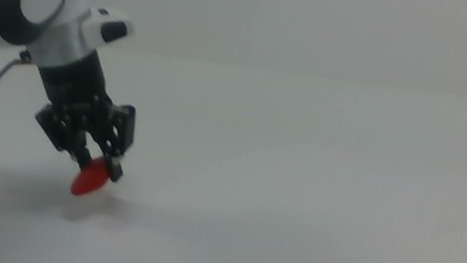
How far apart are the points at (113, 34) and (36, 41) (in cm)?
9.2
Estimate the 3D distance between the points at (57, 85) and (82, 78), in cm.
3.2
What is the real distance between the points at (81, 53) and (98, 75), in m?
0.046
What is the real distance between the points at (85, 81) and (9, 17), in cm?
16.5
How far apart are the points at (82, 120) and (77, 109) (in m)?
0.017
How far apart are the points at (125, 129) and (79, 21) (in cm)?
14.4
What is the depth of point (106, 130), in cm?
106.6
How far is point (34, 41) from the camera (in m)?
0.988
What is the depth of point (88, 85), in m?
1.018
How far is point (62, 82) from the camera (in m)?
1.010
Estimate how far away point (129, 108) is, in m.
1.037
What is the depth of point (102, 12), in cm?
101.9
